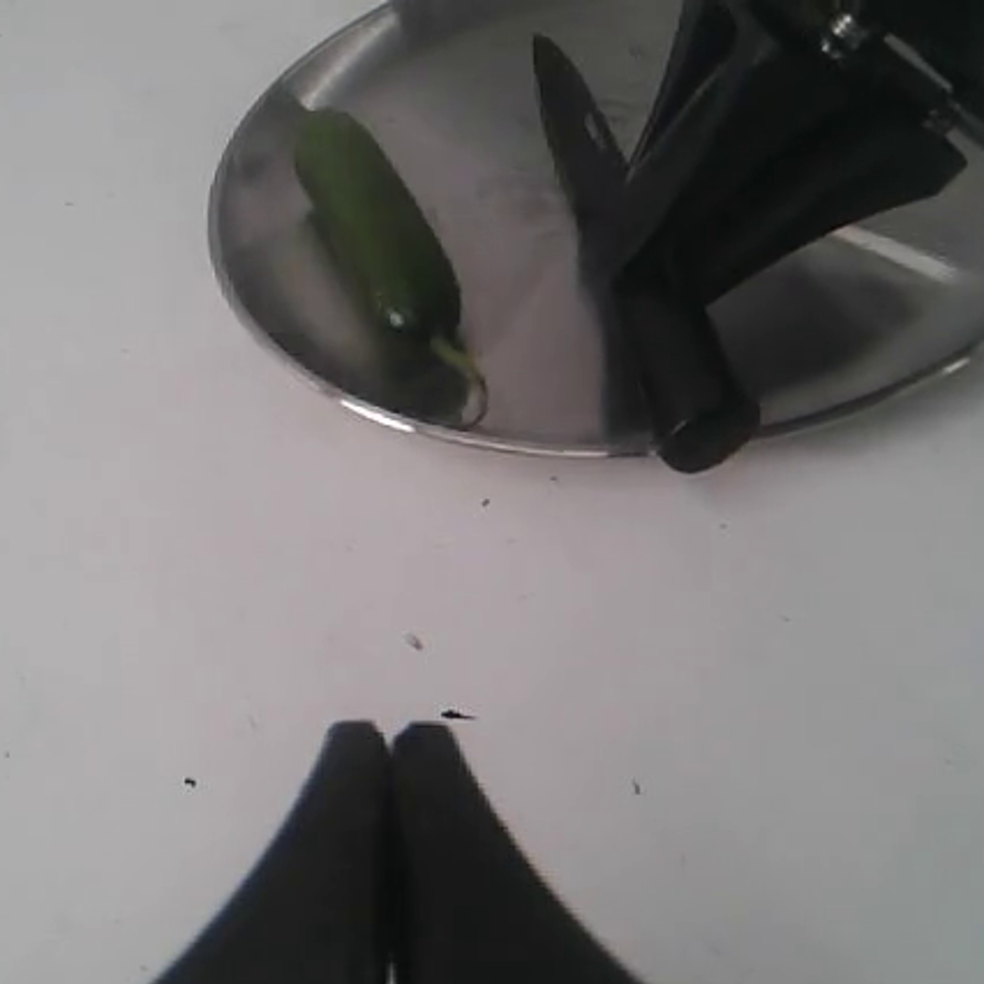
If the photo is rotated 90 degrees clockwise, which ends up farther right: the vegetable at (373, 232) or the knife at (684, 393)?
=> The vegetable.
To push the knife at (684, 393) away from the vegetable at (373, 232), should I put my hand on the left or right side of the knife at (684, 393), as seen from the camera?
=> Left.
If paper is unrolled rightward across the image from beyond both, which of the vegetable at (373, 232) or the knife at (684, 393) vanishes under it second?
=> The knife.
